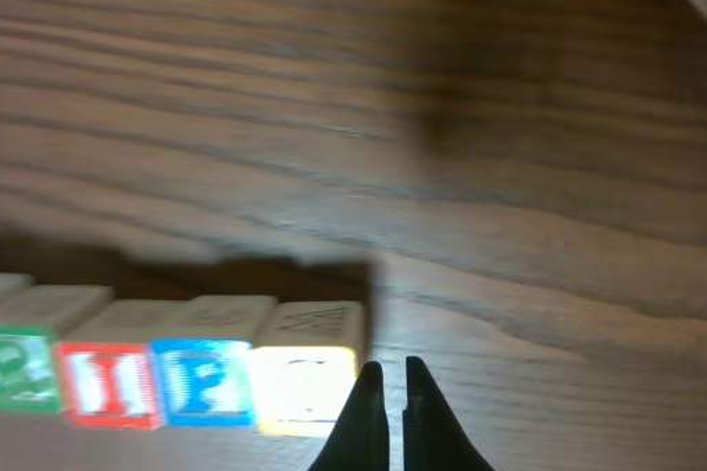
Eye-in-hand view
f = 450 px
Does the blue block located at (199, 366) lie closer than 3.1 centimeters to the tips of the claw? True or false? False
